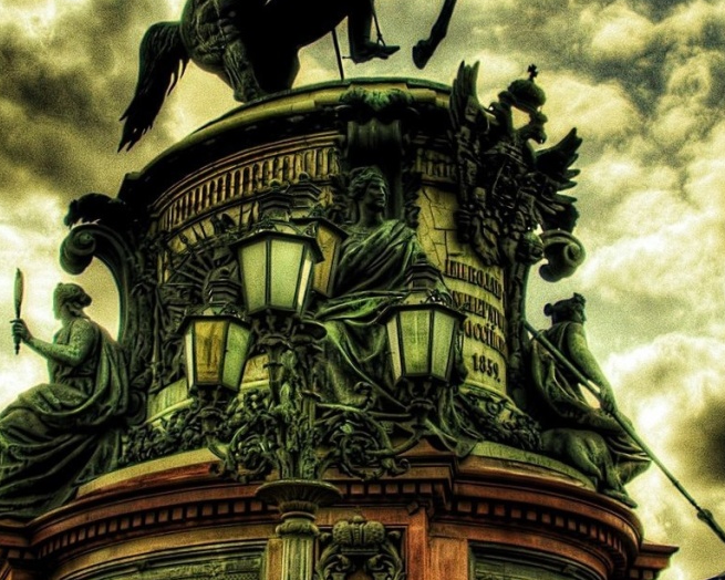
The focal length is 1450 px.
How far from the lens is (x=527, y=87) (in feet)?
63.4

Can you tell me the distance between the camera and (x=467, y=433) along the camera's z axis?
1635 cm

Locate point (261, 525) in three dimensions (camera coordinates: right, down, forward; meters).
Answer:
(-1.07, 2.49, 15.44)

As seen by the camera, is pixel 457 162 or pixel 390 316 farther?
pixel 457 162

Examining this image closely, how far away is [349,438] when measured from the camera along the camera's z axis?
9967mm

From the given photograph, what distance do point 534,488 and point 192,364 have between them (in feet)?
22.0

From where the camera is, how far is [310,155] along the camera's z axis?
18467mm

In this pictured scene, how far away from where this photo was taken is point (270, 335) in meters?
9.56

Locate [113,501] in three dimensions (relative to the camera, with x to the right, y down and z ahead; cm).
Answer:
(-277, 236, 1606)

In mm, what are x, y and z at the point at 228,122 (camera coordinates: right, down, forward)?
(-1767, -2216, 19044)

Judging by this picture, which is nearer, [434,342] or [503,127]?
[434,342]

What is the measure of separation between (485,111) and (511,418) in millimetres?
3970

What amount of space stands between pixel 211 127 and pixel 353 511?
20.6 feet

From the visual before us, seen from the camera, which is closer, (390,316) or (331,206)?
(390,316)

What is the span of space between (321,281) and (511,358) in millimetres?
2825

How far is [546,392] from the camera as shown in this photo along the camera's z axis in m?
18.0

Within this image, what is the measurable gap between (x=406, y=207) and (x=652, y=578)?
5448 millimetres

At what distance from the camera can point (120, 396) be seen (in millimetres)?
18479

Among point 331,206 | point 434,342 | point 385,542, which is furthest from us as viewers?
point 331,206

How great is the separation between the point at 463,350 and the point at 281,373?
8.00 meters

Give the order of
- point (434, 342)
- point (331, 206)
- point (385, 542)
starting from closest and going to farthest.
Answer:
point (434, 342) → point (385, 542) → point (331, 206)

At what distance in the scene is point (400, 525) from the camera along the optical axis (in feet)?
49.8

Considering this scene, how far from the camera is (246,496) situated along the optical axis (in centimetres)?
1534
